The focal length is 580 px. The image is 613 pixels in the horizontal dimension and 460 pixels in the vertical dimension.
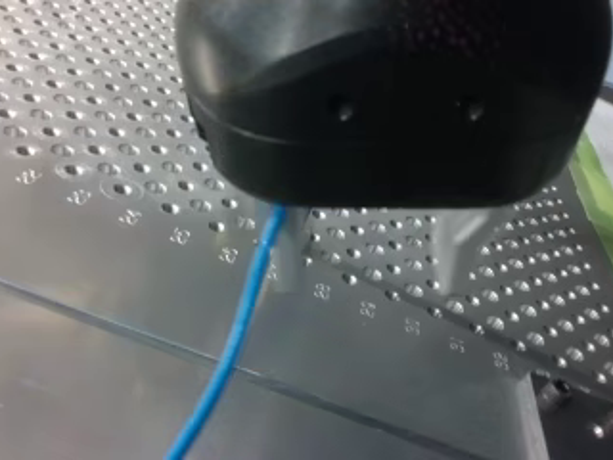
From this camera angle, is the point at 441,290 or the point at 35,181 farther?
the point at 441,290

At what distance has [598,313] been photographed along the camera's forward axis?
0.297 metres

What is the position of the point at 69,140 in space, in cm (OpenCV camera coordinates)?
(-10.1, -3.8, 25.5)

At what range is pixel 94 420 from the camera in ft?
0.512

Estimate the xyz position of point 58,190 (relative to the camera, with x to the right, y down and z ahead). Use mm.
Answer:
(-94, -15, 226)

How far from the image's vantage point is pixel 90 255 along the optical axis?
0.671ft

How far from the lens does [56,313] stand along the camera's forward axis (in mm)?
180

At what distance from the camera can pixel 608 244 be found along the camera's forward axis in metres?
0.376

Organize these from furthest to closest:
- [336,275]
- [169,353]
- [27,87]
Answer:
[27,87], [336,275], [169,353]

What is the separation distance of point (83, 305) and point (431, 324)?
135 millimetres

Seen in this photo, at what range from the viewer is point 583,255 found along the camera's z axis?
1.140 ft

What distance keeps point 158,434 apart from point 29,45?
0.241 metres

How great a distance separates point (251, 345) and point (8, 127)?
0.142 m

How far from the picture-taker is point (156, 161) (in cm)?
26.6

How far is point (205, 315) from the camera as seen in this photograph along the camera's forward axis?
0.201 m

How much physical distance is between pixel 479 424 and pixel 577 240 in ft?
0.668

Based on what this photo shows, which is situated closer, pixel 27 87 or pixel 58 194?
pixel 58 194

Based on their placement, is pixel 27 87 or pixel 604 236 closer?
pixel 27 87

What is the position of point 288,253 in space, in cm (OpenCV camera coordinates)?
(-0.8, 1.0, 24.4)

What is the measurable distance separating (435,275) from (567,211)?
0.578 feet

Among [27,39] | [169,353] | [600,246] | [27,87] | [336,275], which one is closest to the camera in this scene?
[169,353]

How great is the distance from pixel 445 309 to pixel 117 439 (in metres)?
0.150

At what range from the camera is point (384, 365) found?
8.32 inches
